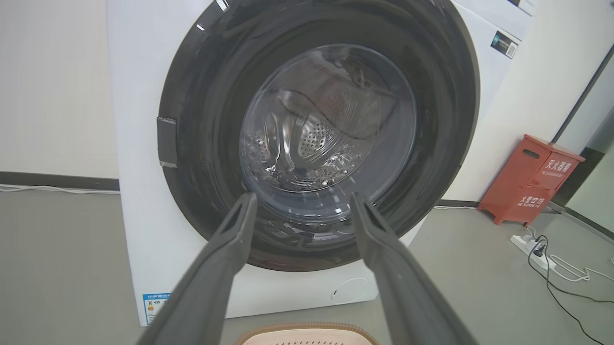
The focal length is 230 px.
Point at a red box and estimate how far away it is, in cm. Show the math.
Pixel: (530, 180)
Edge pixels: (500, 224), (555, 146)
Apparent size = √((555 − 500)² + (224 − 146)²) = 95 px
Physical size ≈ 43.8 cm
Distance = focal length × physical size / apparent size = 230 × 43.8 / 95 = 106.0 cm
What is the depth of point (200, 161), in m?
0.305
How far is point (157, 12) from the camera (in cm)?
24.1
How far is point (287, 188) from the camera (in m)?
0.412
